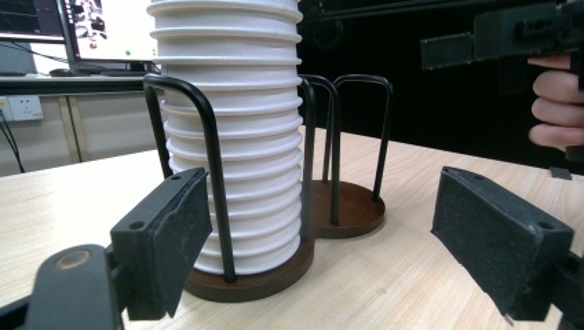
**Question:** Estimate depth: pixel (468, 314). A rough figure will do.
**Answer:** 17cm

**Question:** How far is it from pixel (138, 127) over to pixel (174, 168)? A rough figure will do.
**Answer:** 140cm

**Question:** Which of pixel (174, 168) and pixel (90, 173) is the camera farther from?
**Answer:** pixel (90, 173)

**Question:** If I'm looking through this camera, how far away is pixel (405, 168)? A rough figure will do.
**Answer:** 42cm

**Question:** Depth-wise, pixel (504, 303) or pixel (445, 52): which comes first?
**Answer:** pixel (504, 303)

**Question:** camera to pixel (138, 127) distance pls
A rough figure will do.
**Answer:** 141cm

